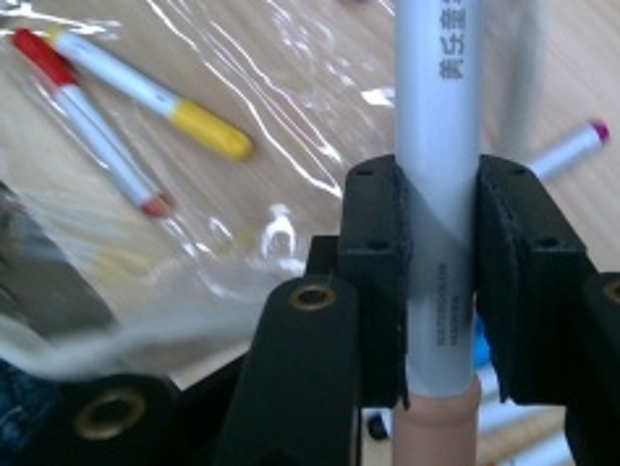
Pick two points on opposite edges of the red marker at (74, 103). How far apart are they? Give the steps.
Actual size ≈ 13.8 cm
Endpoints: (20, 29), (158, 216)
Size in the image = √((158 − 20)² + (216 − 29)²) = 232 px
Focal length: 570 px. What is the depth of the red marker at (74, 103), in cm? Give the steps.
Distance from the camera = focal length × actual size / size in the image = 570 × 13.8 / 232 = 33.9 cm
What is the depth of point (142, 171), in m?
0.320
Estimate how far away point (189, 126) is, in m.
0.319
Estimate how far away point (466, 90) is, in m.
0.101
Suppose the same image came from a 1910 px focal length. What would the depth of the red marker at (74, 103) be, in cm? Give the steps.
Distance from the camera = focal length × actual size / size in the image = 1910 × 13.8 / 232 = 113.6 cm
